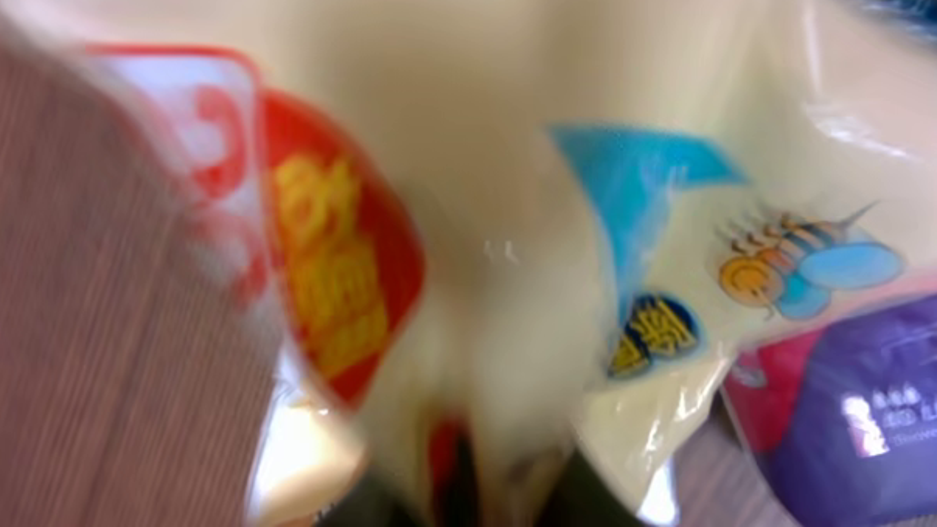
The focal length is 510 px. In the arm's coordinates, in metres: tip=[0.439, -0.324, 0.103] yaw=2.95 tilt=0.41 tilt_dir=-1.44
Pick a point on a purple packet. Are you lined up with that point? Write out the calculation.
Purple packet: at (872, 420)
Spot straight below the gripper: (517, 321)
Offset right in the image ≈ 0.097 m
Offset up in the image ≈ -0.012 m
Image right, in the arm's axes = (cos(yaw), sin(yaw)) = (cos(2.95), sin(2.95)) = (-0.982, 0.190)
Image up, in the arm's axes = (-sin(yaw), cos(yaw)) = (-0.190, -0.982)
Move = offset right · image right + offset up · image up = 0.097 · (-0.982, 0.190) + (-0.012) · (-0.190, -0.982) = (-0.093, 0.030) m
Goal = tip + move = (0.439, -0.324) + (-0.093, 0.030) = (0.346, -0.294) m
Length of the move = √((-0.093)² + 0.030²) = 0.098 m
Lined up (within 0.02 m)? 0.098 ≥ 0.02, so no
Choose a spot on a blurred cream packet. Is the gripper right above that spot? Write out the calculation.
Blurred cream packet: at (499, 201)
Spot straight below the gripper: (517, 321)
Offset right in the image ≈ -0.007 m
Offset up in the image ≈ 0.048 m
Image right, in the arm's axes = (cos(yaw), sin(yaw)) = (cos(2.95), sin(2.95)) = (-0.982, 0.190)
Image up, in the arm's axes = (-sin(yaw), cos(yaw)) = (-0.190, -0.982)
Move = offset right · image right + offset up · image up = -0.007 · (-0.982, 0.190) + 0.048 · (-0.190, -0.982) = (-0.002, -0.048) m
Goal = tip + move = (0.439, -0.324) + (-0.002, -0.048) = (0.437, -0.372) m
Length of the move = √((-0.002)² + (-0.048)²) = 0.048 m
Lined up (within 0.02 m)? 0.048 ≥ 0.02, so no
